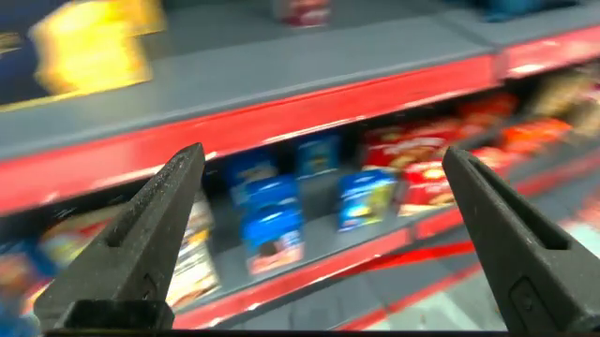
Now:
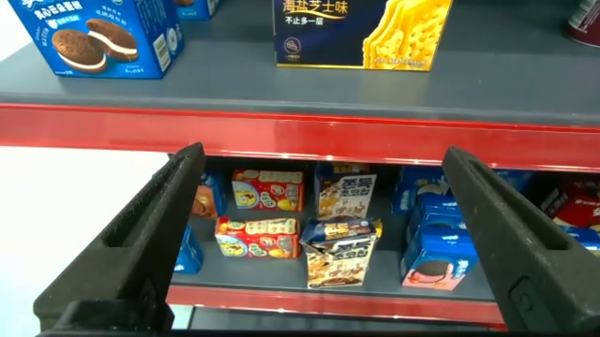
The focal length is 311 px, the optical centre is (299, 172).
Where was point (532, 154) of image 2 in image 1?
[226, 137]
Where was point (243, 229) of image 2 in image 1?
hidden
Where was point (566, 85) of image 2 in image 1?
[255, 71]
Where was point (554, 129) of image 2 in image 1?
[230, 113]
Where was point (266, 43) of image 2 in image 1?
out of view
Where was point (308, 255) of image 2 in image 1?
hidden
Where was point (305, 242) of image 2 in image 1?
hidden
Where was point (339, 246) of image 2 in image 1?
hidden
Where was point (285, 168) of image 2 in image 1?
[116, 203]
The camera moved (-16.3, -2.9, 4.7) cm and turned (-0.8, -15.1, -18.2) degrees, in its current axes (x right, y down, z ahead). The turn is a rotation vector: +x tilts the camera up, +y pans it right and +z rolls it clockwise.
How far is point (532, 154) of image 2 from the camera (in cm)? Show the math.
Same point in image 1: (226, 137)
Lens distortion: small
Without the rotation = (226, 137) rotated by (0.8, 15.1, 18.2) degrees = (323, 126)
Parallax in x = 323 - 532 = -209 px
Pixels from centre = 323 - 299 = 24 px
Depth = (focal length * move right - pixels from centre * move ahead) / parallax = (311 * (-16.3) - 24 * 4.7) / (-209) = (-5069.3 - 112.8) / (-209) = -5182.1 / (-209) = 24.8 cm
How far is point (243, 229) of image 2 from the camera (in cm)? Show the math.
Same point in image 1: hidden, so can't triangulate
Depth ~ 52.3 cm
